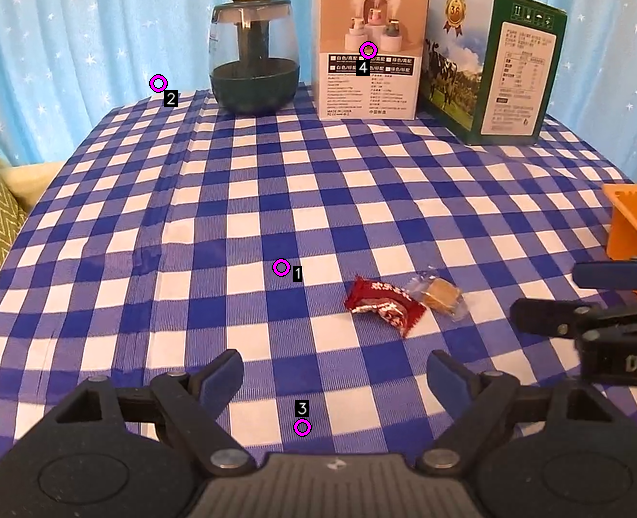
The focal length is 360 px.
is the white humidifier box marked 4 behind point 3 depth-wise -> Yes
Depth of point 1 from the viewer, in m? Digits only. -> 0.263
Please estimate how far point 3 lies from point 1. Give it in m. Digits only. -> 0.119
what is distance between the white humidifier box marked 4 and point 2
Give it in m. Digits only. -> 0.568
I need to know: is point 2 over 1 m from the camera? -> No
